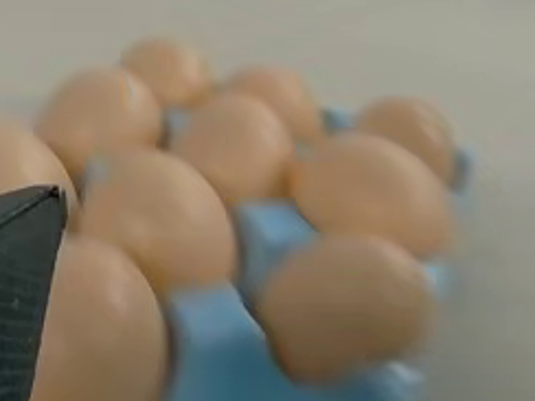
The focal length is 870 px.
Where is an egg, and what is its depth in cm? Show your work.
Position in the image: (362, 185)
Endpoints: (295, 170), (452, 211)
Size in pixels = √((452 − 295)² + (211 − 170)²) = 162 px
True size ≈ 5.0 cm
Distance from the camera = focal length × true size ÷ size in pixels = 870 × 5.0 ÷ 162 = 26.9 cm
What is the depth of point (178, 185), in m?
0.229
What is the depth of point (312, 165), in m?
0.266
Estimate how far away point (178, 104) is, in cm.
30.7
